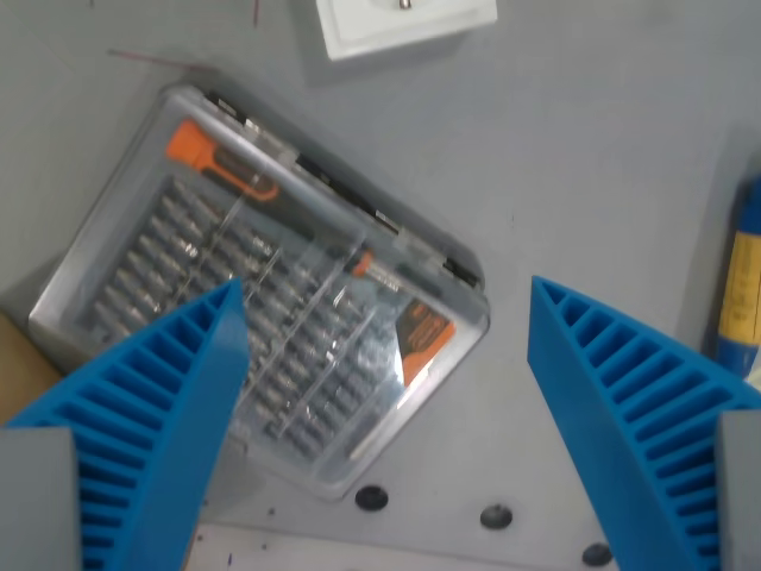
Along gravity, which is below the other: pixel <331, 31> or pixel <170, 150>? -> pixel <170, 150>
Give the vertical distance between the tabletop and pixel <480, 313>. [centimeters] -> 2.1
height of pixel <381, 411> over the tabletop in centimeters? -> 2.3
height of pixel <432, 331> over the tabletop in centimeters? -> 2.5
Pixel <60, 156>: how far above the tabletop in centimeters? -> 0.0
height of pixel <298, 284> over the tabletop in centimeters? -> 1.9
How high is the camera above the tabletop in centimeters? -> 31.4
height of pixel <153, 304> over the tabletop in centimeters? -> 1.8
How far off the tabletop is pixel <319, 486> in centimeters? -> 2.5
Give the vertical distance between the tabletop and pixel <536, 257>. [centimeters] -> 0.0
